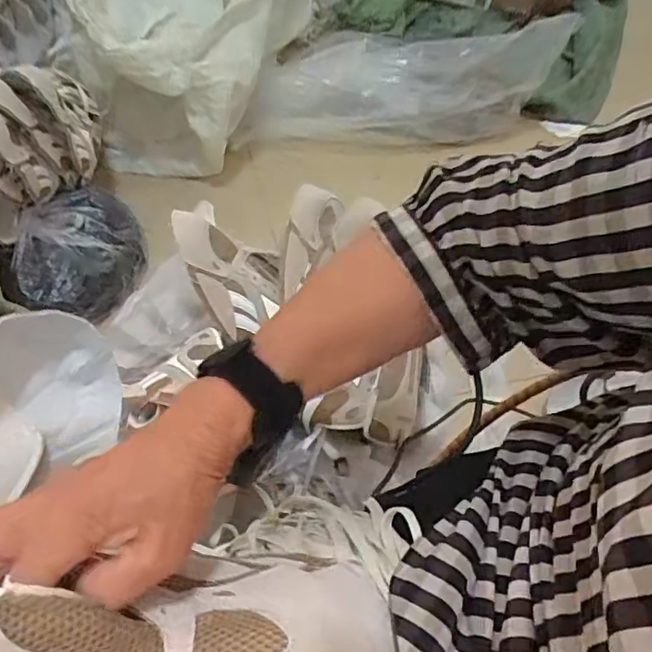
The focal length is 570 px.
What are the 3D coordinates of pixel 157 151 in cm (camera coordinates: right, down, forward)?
(-32.9, -33.5, 110.8)

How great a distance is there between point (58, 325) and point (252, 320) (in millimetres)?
242

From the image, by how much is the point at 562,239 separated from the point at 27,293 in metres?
0.85

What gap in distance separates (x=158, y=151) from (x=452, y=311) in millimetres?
934

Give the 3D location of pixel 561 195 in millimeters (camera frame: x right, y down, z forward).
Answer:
(105, -58, 267)

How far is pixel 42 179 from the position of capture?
90.3 centimetres

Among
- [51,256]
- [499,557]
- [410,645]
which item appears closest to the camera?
[410,645]

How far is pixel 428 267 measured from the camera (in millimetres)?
320

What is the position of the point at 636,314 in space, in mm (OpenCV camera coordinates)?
(137, -4, 265)

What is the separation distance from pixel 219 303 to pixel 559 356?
37.8 cm

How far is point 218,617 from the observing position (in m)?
0.27

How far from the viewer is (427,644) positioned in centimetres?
26.4

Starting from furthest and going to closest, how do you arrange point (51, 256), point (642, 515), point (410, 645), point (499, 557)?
point (51, 256), point (499, 557), point (410, 645), point (642, 515)

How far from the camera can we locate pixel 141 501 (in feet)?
0.81

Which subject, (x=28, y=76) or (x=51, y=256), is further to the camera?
(x=51, y=256)

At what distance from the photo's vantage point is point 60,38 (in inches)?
42.72

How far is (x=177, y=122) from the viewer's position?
106.2cm

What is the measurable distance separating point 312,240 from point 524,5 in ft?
3.11

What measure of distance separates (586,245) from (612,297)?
0.03 m

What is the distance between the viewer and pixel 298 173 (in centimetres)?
112.5

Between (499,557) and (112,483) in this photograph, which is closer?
(112,483)

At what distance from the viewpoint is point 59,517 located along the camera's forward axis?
23.8 cm

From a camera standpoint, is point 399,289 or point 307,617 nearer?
point 307,617
